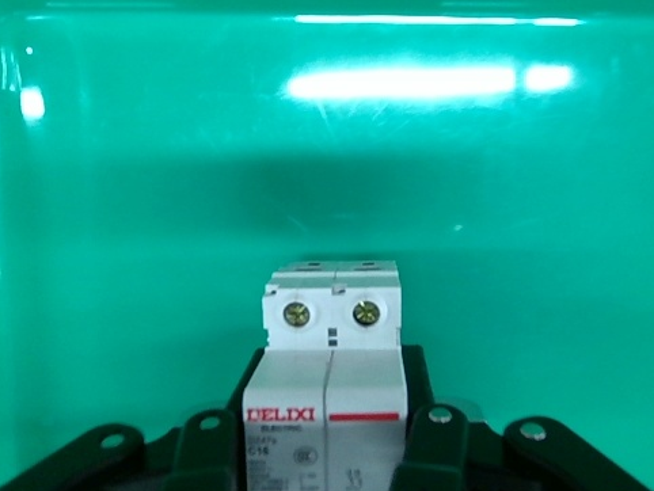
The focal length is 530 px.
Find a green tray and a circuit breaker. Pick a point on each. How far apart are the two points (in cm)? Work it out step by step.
Green tray: at (542, 113), depth ≈ 19.0 cm
Circuit breaker: at (324, 399), depth ≈ 11.8 cm
Offset in the image plane ≈ 10.4 cm
Depth offset = 19.0 − 11.8 = 7.2 cm
Distance = √(offset in the image plane² + depth offset²) = √(10.4² + 7.2²) = 12.6 cm
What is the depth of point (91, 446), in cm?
10.5
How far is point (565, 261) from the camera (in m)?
0.20
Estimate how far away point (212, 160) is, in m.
0.19
